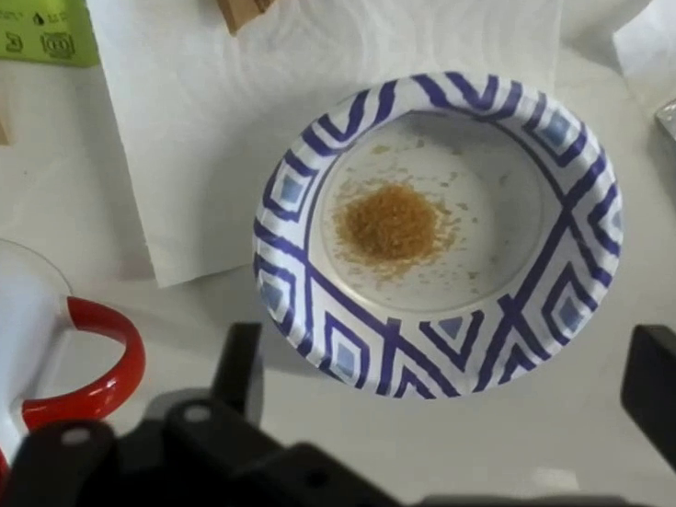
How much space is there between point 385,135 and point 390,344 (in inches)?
3.88

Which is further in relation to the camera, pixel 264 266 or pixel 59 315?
pixel 59 315

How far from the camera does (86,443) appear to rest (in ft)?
0.339

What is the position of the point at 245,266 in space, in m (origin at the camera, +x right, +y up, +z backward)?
(-0.045, -0.006, -0.322)

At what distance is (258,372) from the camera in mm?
147

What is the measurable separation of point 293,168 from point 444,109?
0.061 m

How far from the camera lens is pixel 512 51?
0.269 metres

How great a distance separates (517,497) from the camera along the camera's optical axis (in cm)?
40.7

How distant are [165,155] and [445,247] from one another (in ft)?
0.434

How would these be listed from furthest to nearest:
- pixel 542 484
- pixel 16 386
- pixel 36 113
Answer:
pixel 542 484, pixel 36 113, pixel 16 386

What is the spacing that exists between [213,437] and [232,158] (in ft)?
0.651

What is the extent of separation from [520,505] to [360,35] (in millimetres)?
212

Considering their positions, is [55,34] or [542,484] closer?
[55,34]

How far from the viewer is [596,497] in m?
0.406

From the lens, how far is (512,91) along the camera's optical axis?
246mm

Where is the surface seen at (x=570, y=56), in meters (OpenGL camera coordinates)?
(0.093, 0.078, -0.277)

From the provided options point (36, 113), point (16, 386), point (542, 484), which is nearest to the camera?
point (16, 386)

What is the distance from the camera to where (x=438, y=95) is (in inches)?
9.64

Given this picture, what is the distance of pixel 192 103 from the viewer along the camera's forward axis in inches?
10.91

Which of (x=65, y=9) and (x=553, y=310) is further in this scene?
(x=553, y=310)

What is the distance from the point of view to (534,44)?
0.878 feet

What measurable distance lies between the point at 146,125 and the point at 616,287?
23.2 cm

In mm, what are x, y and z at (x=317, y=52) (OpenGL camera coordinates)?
(-8, 80, -272)
